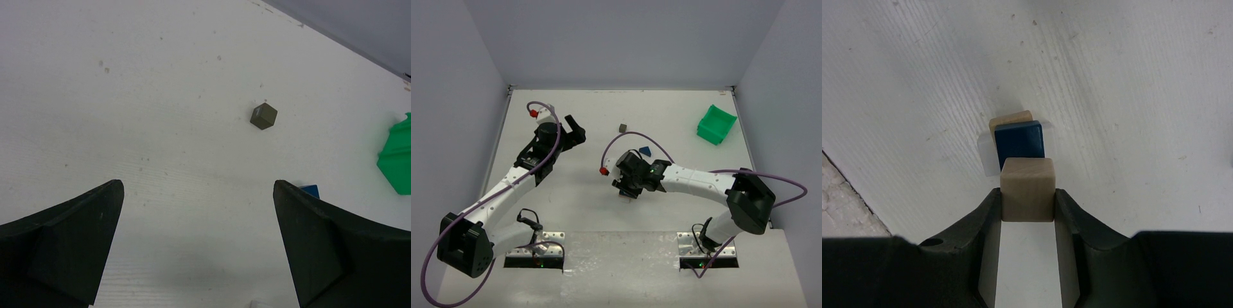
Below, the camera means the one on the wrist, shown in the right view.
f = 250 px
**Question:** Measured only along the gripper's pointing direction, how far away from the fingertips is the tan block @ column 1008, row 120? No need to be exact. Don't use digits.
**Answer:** Forty-six millimetres.

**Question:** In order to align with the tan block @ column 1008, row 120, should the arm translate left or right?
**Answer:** Left.

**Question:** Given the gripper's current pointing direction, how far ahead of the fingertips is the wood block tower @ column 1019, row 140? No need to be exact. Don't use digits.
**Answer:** Twenty-six millimetres.

